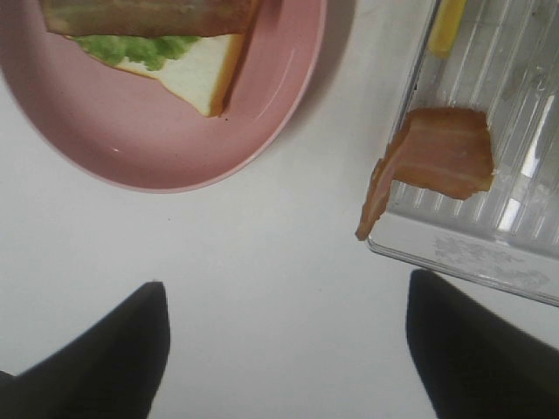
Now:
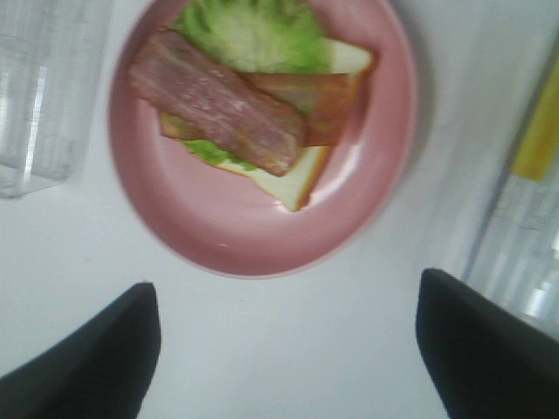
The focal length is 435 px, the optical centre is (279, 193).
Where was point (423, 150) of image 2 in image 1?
[346, 41]
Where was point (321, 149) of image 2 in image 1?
[230, 40]
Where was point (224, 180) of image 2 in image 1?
[131, 86]
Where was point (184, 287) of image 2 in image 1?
[103, 208]
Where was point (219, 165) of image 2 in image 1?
[119, 65]
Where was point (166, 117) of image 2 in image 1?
[50, 8]
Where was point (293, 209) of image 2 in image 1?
[208, 114]
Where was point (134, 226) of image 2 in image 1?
[40, 144]
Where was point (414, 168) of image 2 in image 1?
[337, 63]
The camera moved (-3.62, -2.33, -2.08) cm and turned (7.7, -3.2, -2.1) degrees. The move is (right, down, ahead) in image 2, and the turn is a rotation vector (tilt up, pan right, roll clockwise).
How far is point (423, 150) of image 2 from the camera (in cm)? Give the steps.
In image 1: (346, 41)
Lens distortion: small
Corrected for the turn = (346, 41) rotated by (-7.7, 3.2, 2.1) degrees = (373, 106)
Disparity in x = 373 - 423 = -50 px
Pixels from centre = 373 - 279 = 94 px
Depth = (focal length * move right - pixels from centre * move ahead) / disparity = (435 * (-3.62) - 94 * (-2.08)) / (-50) = (-1574.7 - (-195.52)) / (-50) = -1379.18 / (-50) = 27.6 cm
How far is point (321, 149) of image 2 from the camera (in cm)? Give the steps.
In image 1: (230, 40)
Lens distortion: small
Corrected for the turn = (230, 40) rotated by (-7.7, 3.2, 2.1) degrees = (260, 102)
Disparity in x = 260 - 321 = -61 px
Pixels from centre = 260 - 279 = -19 px
Depth = (focal length * move right - pixels from centre * move ahead) / disparity = (435 * (-3.62) - (-19) * (-2.08)) / (-61) = (-1574.7 - 39.52) / (-61) = -1614.22 / (-61) = 26.5 cm
